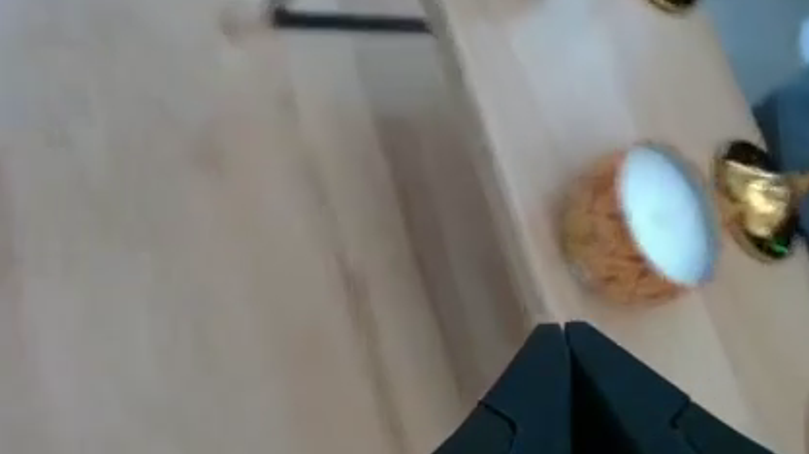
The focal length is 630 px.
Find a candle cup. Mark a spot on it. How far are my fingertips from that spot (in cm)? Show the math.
Where the fingertips would meet: at (555, 345), depth ≈ 11.0 cm
Candle cup: at (637, 218), depth ≈ 22.5 cm
Forward = object depth - fingertip depth = 22.5 - 11.0 = 11.5 cm
Right of the fingertips ≈ 4.0 cm
Down from the fingertips ≈ -2.5 cm
Distance = √(forward² + right² + down²) = √(11.5² + 4.0² + (-2.5)²) = 12.4 cm
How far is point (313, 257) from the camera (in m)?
0.341
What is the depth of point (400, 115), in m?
0.404
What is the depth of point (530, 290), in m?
0.237
